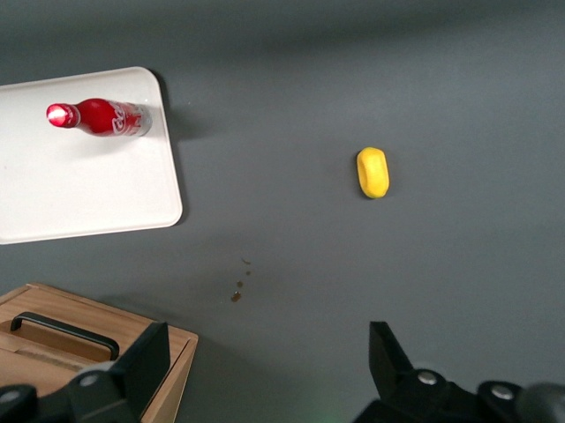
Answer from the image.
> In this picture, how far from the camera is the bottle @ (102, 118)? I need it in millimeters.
around 437 millimeters
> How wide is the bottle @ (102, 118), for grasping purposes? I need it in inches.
around 1.9 inches
